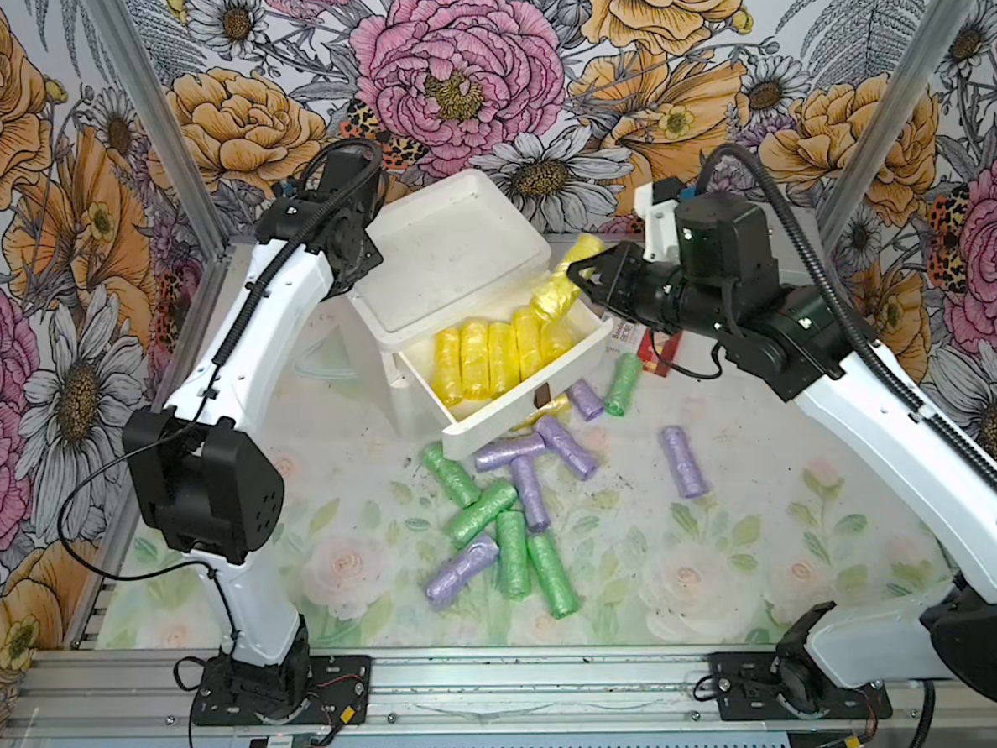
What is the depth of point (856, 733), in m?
0.72
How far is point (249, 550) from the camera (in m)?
0.50
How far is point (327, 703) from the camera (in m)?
0.74
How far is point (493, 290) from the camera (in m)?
0.84
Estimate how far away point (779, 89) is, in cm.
103.7
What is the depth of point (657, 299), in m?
0.58
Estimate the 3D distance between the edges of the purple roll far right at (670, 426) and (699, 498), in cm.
10.8
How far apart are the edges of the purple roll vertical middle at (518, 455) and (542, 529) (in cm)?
10.9
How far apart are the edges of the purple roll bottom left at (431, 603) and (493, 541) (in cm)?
10.7
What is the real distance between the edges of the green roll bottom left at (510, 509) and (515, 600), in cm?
11.1
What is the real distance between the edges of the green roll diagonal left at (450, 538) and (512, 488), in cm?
10.6
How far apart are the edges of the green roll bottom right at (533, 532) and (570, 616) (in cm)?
10.9
